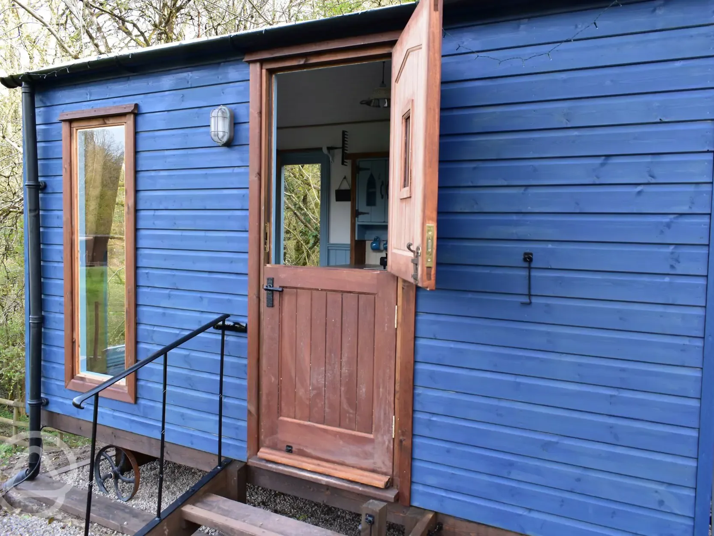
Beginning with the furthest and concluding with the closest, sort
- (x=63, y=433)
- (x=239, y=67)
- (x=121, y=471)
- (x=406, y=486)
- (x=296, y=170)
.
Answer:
(x=296, y=170), (x=63, y=433), (x=121, y=471), (x=239, y=67), (x=406, y=486)

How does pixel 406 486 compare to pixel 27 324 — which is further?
pixel 27 324

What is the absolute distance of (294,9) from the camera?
27.3 feet

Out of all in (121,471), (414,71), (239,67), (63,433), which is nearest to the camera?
(414,71)

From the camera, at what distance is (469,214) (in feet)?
7.45

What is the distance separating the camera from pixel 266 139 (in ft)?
9.08

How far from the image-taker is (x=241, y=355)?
290 cm

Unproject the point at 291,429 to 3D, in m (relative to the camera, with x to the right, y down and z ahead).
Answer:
(-0.36, 0.90, 2.74)

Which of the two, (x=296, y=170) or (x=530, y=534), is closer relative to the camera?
(x=530, y=534)

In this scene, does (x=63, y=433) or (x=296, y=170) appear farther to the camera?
(x=296, y=170)

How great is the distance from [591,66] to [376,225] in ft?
10.9

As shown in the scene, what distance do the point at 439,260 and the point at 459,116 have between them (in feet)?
2.25

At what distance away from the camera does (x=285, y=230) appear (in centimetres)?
940

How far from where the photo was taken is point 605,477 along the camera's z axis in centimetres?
203

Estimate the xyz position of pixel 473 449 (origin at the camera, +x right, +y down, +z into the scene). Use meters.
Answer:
(0.55, 0.85, 2.27)

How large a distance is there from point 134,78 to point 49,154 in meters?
1.00

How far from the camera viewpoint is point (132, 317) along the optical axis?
3.29 metres

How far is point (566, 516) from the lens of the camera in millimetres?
2097

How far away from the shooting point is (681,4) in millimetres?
1893

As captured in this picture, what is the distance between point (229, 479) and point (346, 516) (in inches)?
36.5

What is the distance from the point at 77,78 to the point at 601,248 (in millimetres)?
3532

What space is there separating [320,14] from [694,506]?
834 cm

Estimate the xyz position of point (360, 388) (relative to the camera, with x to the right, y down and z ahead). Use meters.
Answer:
(0.02, 0.63, 2.55)
